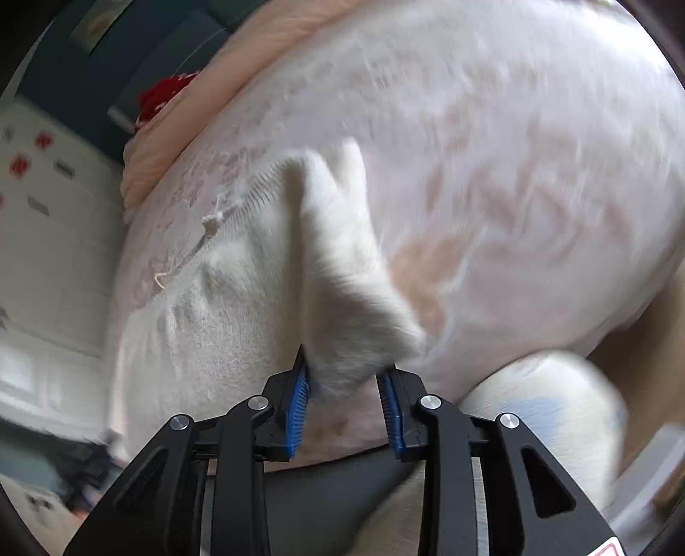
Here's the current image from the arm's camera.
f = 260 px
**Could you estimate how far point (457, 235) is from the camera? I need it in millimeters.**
156 mm

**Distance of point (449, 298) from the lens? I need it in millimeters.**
146 mm

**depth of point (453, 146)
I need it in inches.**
7.0 in

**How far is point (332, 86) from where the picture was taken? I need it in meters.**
0.327 m

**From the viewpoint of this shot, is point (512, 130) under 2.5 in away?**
No

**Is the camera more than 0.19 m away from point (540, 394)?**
No

